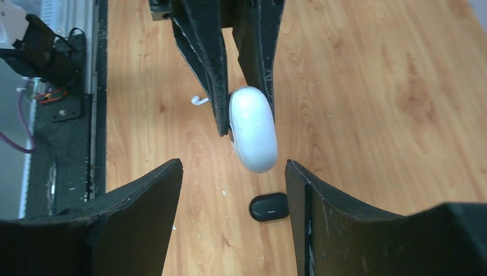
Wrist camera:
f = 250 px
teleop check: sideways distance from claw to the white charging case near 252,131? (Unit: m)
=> right: 0.012 m
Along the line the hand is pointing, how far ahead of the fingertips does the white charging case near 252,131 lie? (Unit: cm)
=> about 0.7 cm
